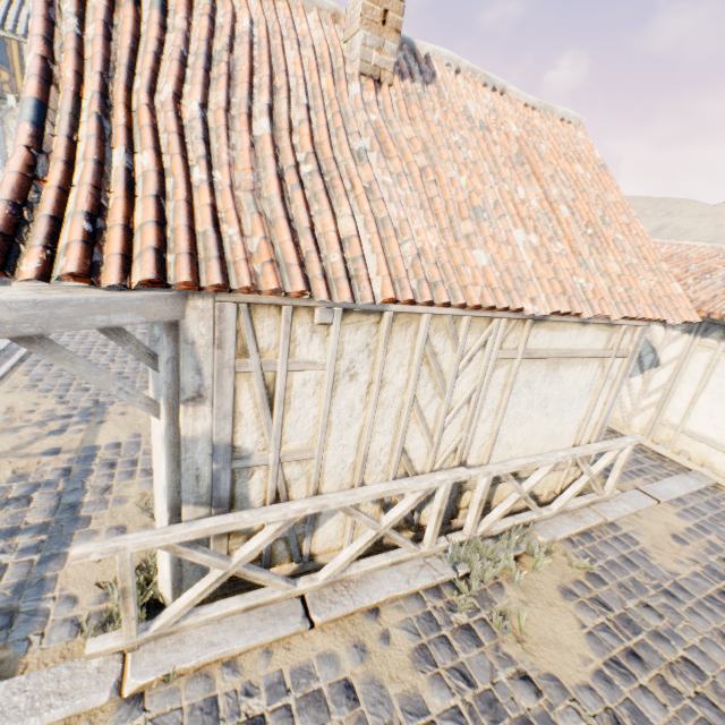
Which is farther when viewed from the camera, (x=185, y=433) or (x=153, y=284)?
(x=185, y=433)

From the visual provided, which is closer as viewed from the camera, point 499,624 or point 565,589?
point 499,624

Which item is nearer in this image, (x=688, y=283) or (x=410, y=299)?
(x=410, y=299)

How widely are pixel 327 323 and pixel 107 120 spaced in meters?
2.09

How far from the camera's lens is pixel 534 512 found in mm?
5012

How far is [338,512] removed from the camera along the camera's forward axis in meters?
3.78

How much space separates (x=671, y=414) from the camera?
25.0 ft

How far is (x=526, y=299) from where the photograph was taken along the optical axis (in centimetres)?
374

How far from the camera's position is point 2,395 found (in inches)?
239

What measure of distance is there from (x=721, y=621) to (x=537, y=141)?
6685 mm

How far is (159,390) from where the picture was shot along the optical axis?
101 inches

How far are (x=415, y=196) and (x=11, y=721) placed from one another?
5162mm

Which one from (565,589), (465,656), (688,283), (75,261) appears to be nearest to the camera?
(75,261)

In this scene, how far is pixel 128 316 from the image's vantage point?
216 centimetres

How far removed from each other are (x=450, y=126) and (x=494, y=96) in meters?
1.80

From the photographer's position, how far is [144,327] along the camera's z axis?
1033cm

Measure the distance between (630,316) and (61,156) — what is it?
5.74 meters

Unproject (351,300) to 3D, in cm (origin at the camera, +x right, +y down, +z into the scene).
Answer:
(-8, -47, 277)

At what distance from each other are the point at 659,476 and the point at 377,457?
6449 millimetres

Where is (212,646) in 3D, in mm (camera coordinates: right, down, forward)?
(-1245, 2355, 3008)

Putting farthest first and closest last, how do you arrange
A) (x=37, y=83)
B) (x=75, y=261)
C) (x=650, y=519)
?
(x=650, y=519) → (x=37, y=83) → (x=75, y=261)

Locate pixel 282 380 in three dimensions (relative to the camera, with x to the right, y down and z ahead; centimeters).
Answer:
(-64, 14, 292)

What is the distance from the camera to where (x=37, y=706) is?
2500mm
